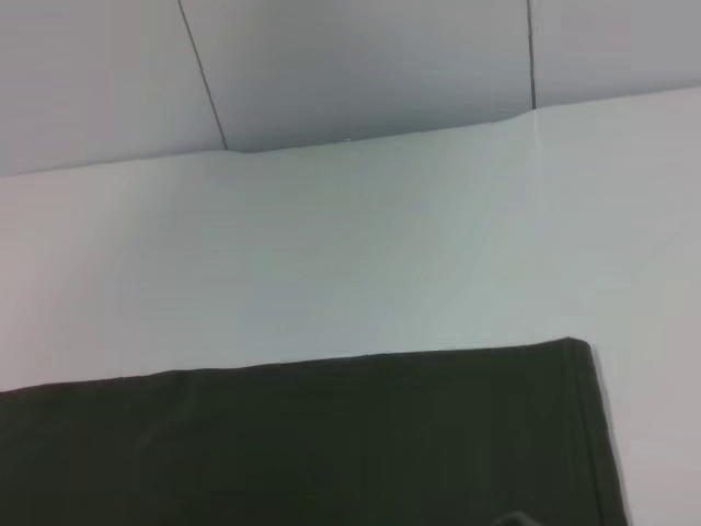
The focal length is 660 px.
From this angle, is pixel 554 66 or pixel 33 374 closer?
pixel 33 374

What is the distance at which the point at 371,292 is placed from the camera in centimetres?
54.8

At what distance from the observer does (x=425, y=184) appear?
27.47 inches

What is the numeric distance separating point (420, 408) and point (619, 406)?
0.12 m

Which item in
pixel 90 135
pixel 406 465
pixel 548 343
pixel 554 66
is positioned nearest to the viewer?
pixel 406 465

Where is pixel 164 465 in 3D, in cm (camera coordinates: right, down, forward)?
(-12.3, 12.8, 42.7)

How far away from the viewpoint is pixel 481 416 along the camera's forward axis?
408 mm

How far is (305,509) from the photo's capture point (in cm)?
37.6

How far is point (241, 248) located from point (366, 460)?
317 mm

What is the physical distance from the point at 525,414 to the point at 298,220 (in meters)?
0.35

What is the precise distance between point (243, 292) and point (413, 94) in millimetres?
365

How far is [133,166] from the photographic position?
0.92 meters

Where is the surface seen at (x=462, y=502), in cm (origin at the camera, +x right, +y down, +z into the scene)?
(5.7, 12.8, 35.9)

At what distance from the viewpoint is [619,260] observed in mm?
517

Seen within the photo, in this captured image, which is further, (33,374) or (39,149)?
(39,149)

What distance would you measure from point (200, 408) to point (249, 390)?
0.04 metres

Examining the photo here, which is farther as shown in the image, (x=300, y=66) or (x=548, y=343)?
(x=300, y=66)

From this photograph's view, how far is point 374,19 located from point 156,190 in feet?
1.10

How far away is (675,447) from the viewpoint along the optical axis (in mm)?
363

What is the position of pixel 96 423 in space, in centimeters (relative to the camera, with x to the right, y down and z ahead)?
(-18.5, 11.3, 47.6)

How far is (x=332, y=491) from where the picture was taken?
383mm

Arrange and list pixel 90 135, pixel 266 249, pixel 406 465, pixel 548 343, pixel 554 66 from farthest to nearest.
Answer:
pixel 90 135 > pixel 554 66 > pixel 266 249 > pixel 548 343 > pixel 406 465

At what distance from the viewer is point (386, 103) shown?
824 millimetres
